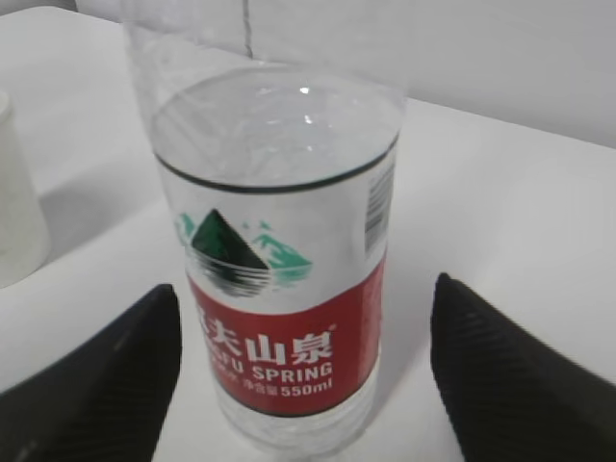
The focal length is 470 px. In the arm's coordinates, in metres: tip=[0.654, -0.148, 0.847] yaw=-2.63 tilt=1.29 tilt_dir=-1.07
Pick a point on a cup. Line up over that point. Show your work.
Cup: at (14, 202)
Where the gripper would land: (300, 443)
Offset right in the picture ≈ -0.150 m
Offset up in the picture ≈ 0.125 m
Picture right, in the arm's axes = (cos(yaw), sin(yaw)) = (cos(-2.63), sin(-2.63)) = (-0.872, -0.490)
Picture up, in the arm's axes = (-sin(yaw), cos(yaw)) = (0.490, -0.872)
Move = offset right × picture right + offset up × picture up = -0.150 × (-0.872, -0.490) + 0.125 × (0.490, -0.872) = (0.192, -0.036) m
Target = tip + move = (0.654, -0.148) + (0.192, -0.036) = (0.846, -0.184) m
Length of the move = √(0.192² + (-0.036)²) = 0.195 m
Lined up before moving (within 0.02 m)? 0.195 ≥ 0.02, so no
